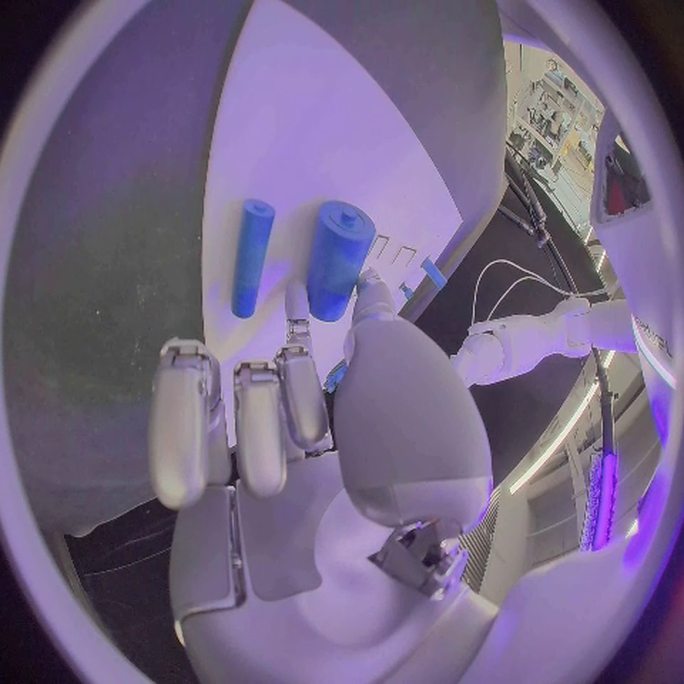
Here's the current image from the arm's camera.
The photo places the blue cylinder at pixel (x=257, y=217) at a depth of 2.8 inches.
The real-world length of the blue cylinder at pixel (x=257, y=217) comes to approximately 1.9 inches.
